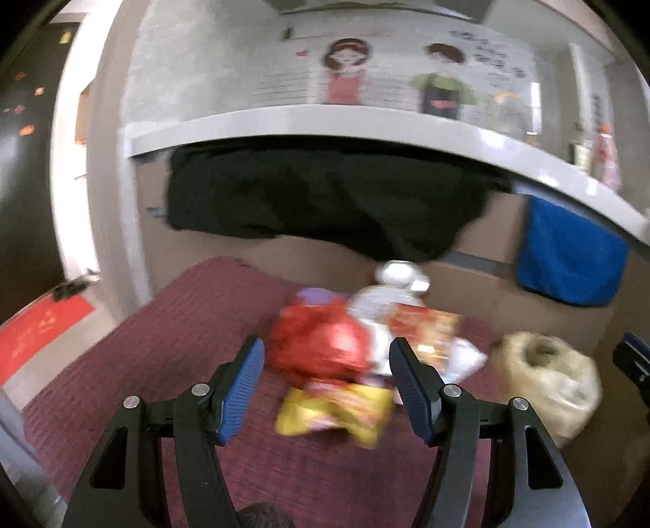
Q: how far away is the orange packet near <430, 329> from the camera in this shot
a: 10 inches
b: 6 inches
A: a: 10 inches
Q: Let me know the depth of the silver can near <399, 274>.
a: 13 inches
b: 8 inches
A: a: 13 inches
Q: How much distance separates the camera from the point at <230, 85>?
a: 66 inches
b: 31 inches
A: b: 31 inches
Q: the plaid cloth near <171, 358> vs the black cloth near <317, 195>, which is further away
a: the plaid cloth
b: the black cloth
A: b: the black cloth
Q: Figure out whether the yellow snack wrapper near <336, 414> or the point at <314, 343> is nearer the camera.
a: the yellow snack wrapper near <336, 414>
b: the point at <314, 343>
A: a: the yellow snack wrapper near <336, 414>
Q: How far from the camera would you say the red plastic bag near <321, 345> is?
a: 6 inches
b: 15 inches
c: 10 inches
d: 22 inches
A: c: 10 inches
